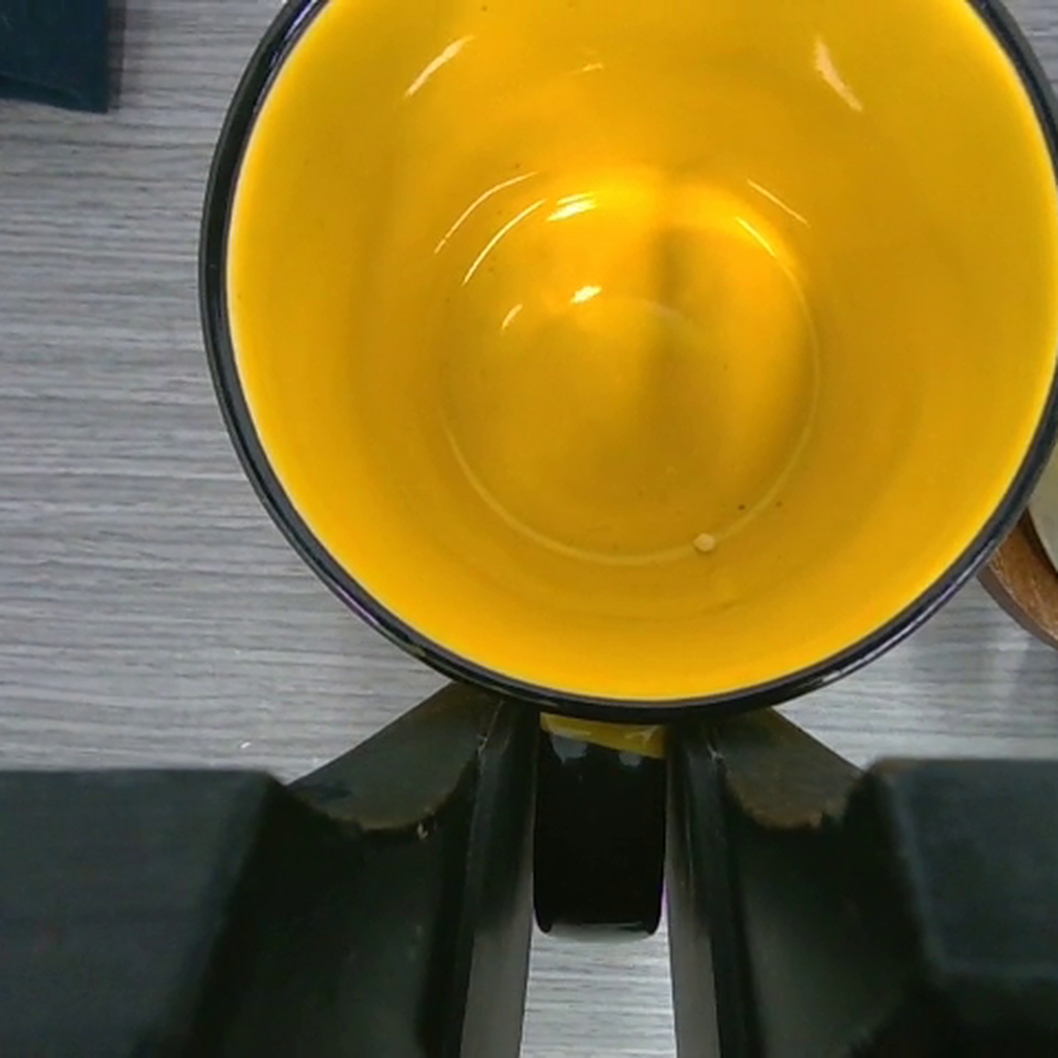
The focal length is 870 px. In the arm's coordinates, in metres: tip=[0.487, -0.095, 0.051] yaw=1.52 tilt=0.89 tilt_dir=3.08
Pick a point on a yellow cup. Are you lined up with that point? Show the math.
Yellow cup: pixel (642, 329)
Spot straight below the gripper: (598, 630)
Gap right in the picture ≈ 0.007 m
Gap up in the picture ≈ 0.049 m
Picture right, in the arm's axes = (cos(yaw), sin(yaw)) = (cos(1.52), sin(1.52)) = (0.051, 0.999)
Picture up, in the arm's axes = (-sin(yaw), cos(yaw)) = (-0.999, 0.051)
Move = gap right × picture right + gap up × picture up = 0.007 × (0.051, 0.999) + 0.049 × (-0.999, 0.051) = (-0.049, 0.009) m
Target = tip + move = (0.487, -0.095) + (-0.049, 0.009) = (0.438, -0.086) m
Length of the move = √((-0.049)² + 0.009²) = 0.050 m
Lined up (within 0.02 m)? 0.050 ≥ 0.02, so no
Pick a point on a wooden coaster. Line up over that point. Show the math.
Wooden coaster: pixel (1019, 578)
Spot straight below the gripper: (598, 630)
Gap right in the picture ≈ 0.082 m
Gap up in the picture ≈ 0.009 m
Picture right, in the arm's axes = (cos(yaw), sin(yaw)) = (cos(1.52), sin(1.52)) = (0.051, 0.999)
Picture up, in the arm's axes = (-sin(yaw), cos(yaw)) = (-0.999, 0.051)
Move = gap right × picture right + gap up × picture up = 0.082 × (0.051, 0.999) + 0.009 × (-0.999, 0.051) = (-0.005, 0.082) m
Target = tip + move = (0.487, -0.095) + (-0.005, 0.082) = (0.482, -0.013) m
Length of the move = √((-0.005)² + 0.082²) = 0.082 m
Lined up before the move (within 0.02 m)? 0.082 ≥ 0.02, so no
